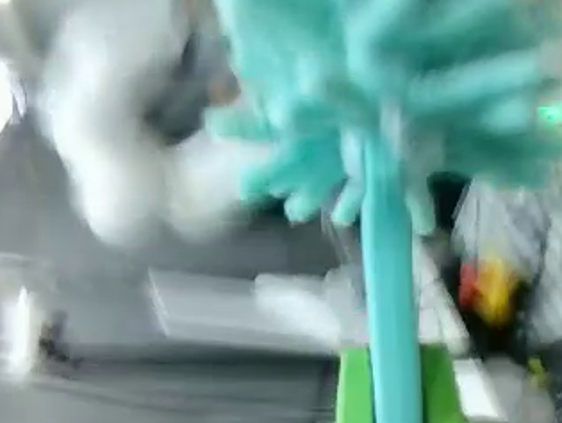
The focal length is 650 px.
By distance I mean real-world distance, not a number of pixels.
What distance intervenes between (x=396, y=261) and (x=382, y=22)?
0.048m

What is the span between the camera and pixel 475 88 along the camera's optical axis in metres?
0.127

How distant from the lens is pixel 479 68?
0.420 feet

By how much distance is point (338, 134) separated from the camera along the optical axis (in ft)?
0.446

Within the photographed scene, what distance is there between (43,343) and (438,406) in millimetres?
527

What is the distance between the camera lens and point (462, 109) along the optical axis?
0.421ft

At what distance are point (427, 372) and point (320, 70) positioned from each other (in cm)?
6.5

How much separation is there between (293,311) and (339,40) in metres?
0.913

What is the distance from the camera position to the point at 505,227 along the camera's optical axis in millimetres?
1008

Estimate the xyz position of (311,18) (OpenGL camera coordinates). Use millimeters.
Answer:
(6, 41, -134)

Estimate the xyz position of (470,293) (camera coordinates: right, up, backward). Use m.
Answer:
(0.316, -0.138, -1.050)

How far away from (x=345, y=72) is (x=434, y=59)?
19mm

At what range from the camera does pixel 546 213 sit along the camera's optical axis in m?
0.898

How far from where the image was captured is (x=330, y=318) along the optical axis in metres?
1.015

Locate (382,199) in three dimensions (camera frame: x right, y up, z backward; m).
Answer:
(0.020, 0.002, -0.128)

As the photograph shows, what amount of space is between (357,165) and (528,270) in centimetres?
88.8

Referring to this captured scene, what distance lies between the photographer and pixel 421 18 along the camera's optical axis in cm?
12.5

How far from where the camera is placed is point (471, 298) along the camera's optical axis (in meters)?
1.040
